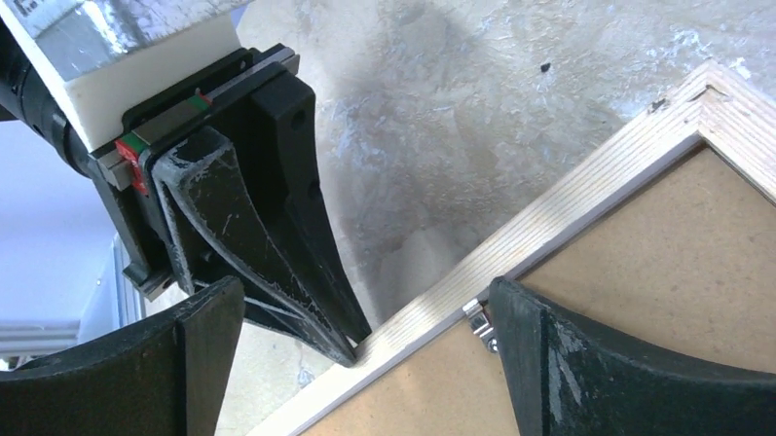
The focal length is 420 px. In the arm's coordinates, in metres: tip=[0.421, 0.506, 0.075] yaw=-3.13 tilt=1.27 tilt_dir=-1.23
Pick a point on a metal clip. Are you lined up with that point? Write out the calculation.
Metal clip: pixel (473, 308)
Spot straight below the gripper: (430, 291)
Offset right in the picture: about 0.018 m
Offset up in the picture: about -0.008 m
Picture right, in the arm's axes = (cos(yaw), sin(yaw)) = (cos(-3.13), sin(-3.13)) = (-1.000, -0.012)
Picture up, in the arm's axes = (-sin(yaw), cos(yaw)) = (0.012, -1.000)
Move = offset right * picture right + offset up * picture up = 0.018 * (-1.000, -0.012) + (-0.008) * (0.012, -1.000) = (-0.018, 0.008) m
Goal = tip + move = (0.421, 0.506) + (-0.018, 0.008) = (0.403, 0.514) m
Distance to move = sqrt((-0.018)^2 + 0.008^2) = 0.01970 m
Lined up (within 0.02 m)? 0.01970 < 0.02, so yes
